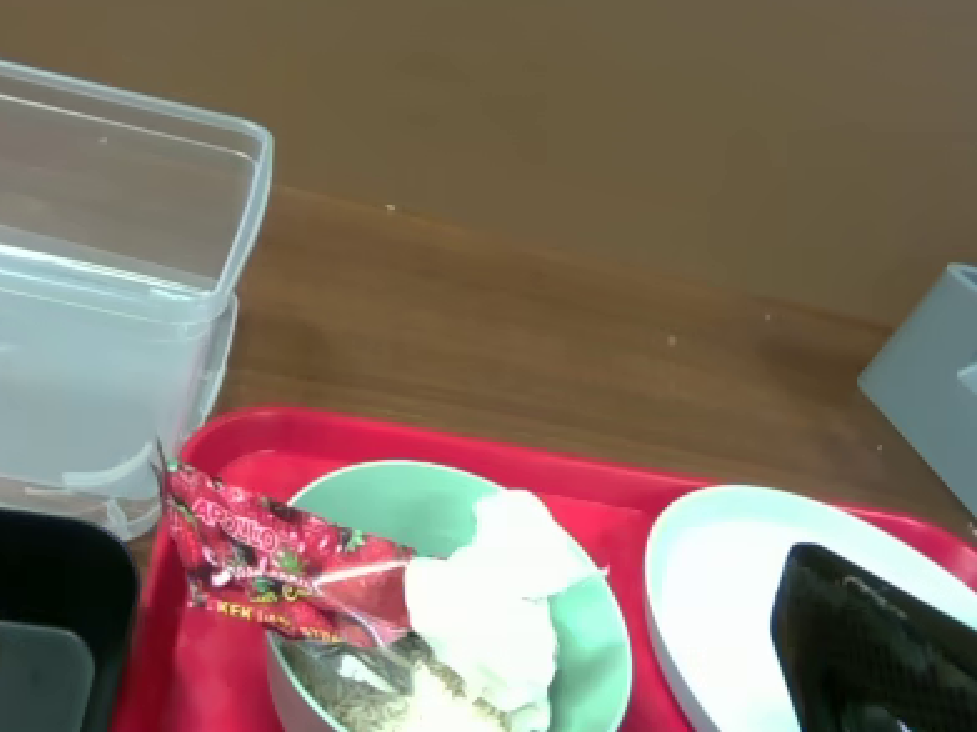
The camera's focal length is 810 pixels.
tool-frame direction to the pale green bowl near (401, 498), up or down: down
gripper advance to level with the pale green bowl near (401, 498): 16.7 cm
